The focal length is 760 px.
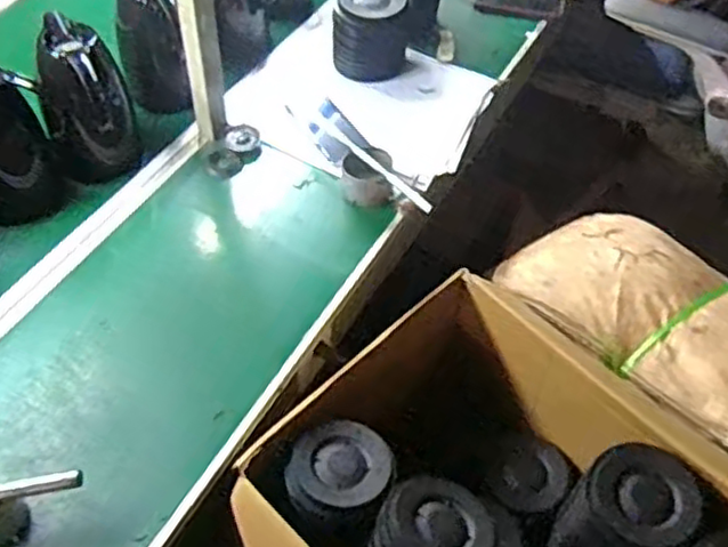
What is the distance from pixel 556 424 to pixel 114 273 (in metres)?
0.62

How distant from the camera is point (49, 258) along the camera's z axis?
1.02 m

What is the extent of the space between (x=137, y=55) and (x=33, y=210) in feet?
1.01

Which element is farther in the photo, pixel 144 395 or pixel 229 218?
pixel 229 218

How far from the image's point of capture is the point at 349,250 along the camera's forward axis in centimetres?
104.5

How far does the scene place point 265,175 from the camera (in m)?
1.15

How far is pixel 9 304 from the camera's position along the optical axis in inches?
37.90

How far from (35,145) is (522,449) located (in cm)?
78.6

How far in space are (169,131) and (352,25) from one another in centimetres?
34.8

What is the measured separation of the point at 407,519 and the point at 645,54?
1.38m

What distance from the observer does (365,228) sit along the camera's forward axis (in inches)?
42.11

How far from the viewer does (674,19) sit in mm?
1554

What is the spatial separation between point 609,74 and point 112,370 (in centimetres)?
138.1

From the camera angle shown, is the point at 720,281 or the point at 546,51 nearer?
the point at 720,281

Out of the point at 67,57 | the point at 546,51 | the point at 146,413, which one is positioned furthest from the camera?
the point at 546,51

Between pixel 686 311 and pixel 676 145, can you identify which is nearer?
pixel 686 311

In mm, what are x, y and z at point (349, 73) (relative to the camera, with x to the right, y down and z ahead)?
(-26, -340, 1311)

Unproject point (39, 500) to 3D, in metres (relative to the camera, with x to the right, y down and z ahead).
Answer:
(-0.343, 0.239, 0.785)

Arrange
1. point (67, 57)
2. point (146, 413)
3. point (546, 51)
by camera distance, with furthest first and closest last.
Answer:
point (546, 51), point (67, 57), point (146, 413)

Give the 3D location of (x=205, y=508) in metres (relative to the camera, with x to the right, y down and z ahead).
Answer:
(-0.169, 0.251, 0.800)

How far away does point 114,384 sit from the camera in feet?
2.96

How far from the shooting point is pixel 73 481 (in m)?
0.75

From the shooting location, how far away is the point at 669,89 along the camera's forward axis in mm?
1826
